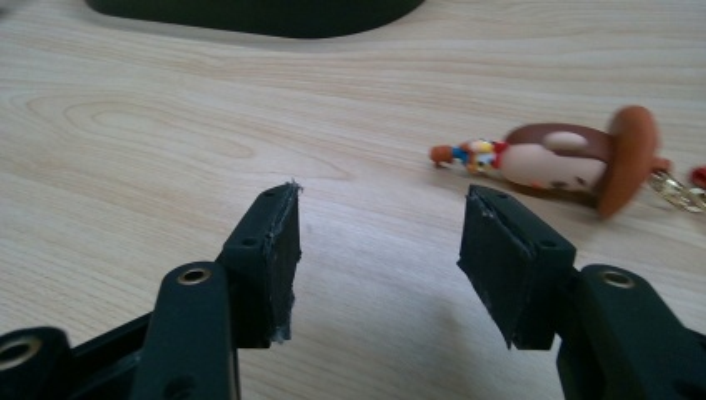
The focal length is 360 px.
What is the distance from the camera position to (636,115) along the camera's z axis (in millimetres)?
108

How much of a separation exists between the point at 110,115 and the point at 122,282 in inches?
4.27

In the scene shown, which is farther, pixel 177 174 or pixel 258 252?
pixel 177 174

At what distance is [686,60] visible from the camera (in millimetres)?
178

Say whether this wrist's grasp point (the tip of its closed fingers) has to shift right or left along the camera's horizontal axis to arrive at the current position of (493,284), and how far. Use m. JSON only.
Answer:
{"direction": "right", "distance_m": 0.024}

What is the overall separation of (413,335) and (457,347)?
0.013 m

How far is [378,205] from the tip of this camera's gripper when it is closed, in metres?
0.033

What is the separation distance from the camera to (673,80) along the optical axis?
6.72 inches

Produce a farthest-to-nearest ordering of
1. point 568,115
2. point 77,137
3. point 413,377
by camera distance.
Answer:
1. point 77,137
2. point 568,115
3. point 413,377

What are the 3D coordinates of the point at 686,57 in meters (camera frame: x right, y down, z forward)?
(0.166, -0.071, 0.179)

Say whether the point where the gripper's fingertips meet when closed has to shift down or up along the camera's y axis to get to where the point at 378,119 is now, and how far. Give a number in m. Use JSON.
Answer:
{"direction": "up", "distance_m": 0.045}

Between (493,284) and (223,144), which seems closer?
(493,284)

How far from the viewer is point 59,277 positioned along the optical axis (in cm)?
13.9

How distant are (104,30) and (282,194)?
255mm

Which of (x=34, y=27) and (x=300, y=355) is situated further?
(x=34, y=27)

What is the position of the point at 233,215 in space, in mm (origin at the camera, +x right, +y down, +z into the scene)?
(-49, 7, 149)

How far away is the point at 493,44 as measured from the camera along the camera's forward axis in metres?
0.201

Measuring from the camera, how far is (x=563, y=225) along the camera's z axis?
0.432 feet

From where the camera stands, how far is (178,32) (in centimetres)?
24.3

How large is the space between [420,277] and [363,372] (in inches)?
1.42

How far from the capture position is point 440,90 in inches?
7.19

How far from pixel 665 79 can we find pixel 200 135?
0.743 feet

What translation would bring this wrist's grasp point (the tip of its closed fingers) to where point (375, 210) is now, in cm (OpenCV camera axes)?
(0.0, -0.2, 3.1)

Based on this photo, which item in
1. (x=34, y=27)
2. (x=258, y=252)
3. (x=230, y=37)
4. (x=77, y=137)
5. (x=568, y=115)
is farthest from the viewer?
(x=34, y=27)

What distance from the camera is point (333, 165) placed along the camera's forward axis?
159 mm

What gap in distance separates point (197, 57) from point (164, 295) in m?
0.202

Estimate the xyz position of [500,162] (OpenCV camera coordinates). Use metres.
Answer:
(0.053, -0.013, 0.131)
